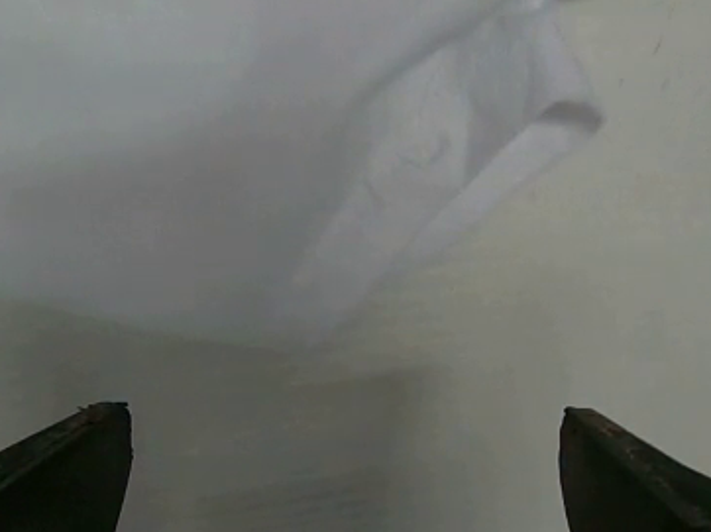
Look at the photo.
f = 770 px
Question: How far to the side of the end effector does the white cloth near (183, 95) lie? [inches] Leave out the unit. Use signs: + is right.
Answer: -1.5

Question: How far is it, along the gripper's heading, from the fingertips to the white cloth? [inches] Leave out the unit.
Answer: 2.8

